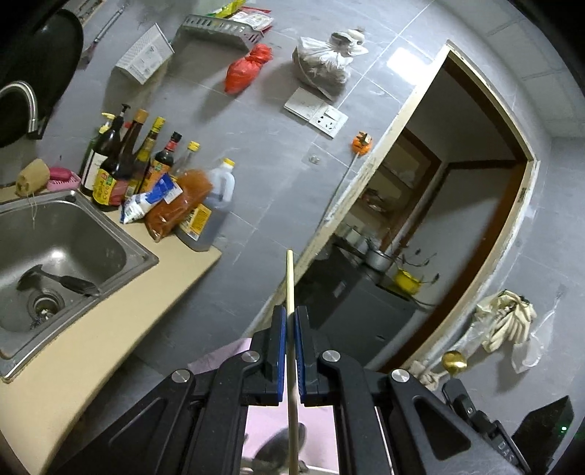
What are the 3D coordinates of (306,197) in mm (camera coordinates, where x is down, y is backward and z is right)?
(-162, -623, 49)

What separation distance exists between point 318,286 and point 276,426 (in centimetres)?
122.3

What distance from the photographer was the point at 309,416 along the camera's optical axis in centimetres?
30.4

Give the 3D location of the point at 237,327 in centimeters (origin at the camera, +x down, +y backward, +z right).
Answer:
(25.8, -75.5, -18.2)

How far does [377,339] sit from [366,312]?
0.255 m

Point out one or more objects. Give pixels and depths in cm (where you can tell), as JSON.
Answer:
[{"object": "steel sink", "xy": [55, 256]}, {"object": "pale wooden chopstick", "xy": [290, 281]}, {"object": "oil jug", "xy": [216, 205], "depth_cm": 54.0}, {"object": "beige counter", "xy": [110, 329], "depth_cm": 22.8}]

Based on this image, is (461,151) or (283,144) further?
(461,151)

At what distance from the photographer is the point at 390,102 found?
1.728ft

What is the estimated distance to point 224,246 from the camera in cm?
66.6

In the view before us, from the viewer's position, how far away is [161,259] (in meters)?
0.444

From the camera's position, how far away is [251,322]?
2.453 feet

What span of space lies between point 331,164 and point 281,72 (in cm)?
33.2

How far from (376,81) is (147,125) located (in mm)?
747

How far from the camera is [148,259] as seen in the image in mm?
409

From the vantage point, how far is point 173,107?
1.753 feet

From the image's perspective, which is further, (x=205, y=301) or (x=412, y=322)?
(x=412, y=322)

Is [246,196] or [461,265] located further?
[461,265]

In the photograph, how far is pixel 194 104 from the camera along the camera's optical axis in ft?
1.760
